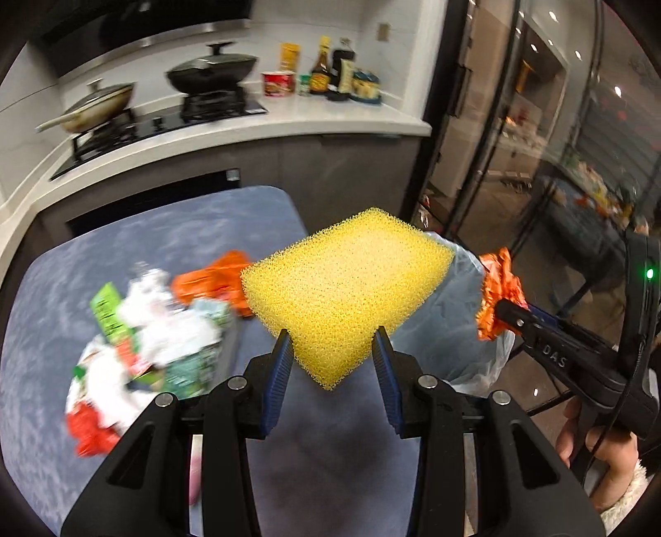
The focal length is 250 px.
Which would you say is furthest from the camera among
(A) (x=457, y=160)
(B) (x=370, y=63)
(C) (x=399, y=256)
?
(A) (x=457, y=160)

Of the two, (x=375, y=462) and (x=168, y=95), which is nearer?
(x=375, y=462)

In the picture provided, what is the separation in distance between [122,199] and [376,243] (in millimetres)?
706

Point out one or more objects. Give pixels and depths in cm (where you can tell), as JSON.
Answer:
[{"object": "yellow sponge", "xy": [343, 289], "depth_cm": 13.7}, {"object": "blue desk", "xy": [268, 433]}]

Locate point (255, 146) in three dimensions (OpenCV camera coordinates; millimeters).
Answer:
(-199, -321, 597)

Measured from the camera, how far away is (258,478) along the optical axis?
6.14 inches

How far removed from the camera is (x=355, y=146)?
2.349 ft

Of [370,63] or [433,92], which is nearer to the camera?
[433,92]

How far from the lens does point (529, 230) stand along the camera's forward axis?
0.579 m

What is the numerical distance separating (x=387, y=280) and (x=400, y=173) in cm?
84.5

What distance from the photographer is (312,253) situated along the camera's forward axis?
6.19 inches

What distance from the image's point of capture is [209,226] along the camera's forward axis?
36.2 centimetres

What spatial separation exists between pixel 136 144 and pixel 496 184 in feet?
10.440

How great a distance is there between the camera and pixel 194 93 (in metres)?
0.582

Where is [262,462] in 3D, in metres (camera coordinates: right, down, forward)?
(-0.060, 0.168, 0.168)

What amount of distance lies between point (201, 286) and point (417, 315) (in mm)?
399

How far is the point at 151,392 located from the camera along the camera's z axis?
7.32 inches

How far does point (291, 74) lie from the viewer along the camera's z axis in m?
0.769
